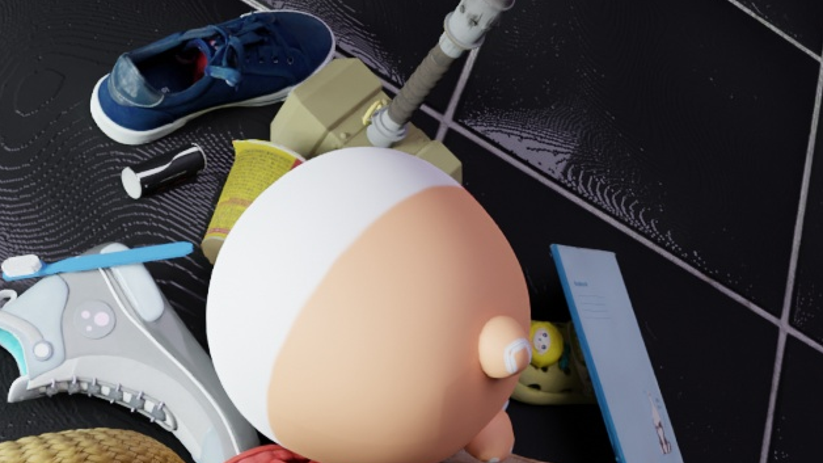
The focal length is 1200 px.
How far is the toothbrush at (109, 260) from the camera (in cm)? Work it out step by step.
Edge pixels: (1, 270), (193, 246)
Real size parallel to the image plane ≈ 16.6 cm
Size in pixels = sqrt((193 - 1)^2 + (270 - 246)^2) = 193 px
Distance = focal length * real size / size in pixels = 1200 * 16.6 / 193 = 103.2 cm
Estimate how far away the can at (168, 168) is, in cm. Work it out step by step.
Edge pixels: (122, 186), (205, 158)
Real size parallel to the image plane ≈ 8.7 cm
Size in pixels = sqrt((205 - 122)^2 + (186 - 158)^2) = 88 px
Distance = focal length * real size / size in pixels = 1200 * 8.7 / 88 = 118.6 cm
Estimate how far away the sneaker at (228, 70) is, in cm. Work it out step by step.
Edge pixels: (90, 110), (333, 35)
Real size parallel to the image plane ≈ 25.9 cm
Size in pixels = sqrt((333 - 90)^2 + (110 - 35)^2) = 254 px
Distance = focal length * real size / size in pixels = 1200 * 25.9 / 254 = 122.4 cm
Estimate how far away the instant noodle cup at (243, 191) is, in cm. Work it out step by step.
Edge pixels: (296, 152), (204, 256)
Real size parallel to the image plane ≈ 13.6 cm
Size in pixels = sqrt((296 - 204)^2 + (256 - 152)^2) = 139 px
Distance = focal length * real size / size in pixels = 1200 * 13.6 / 139 = 117.4 cm
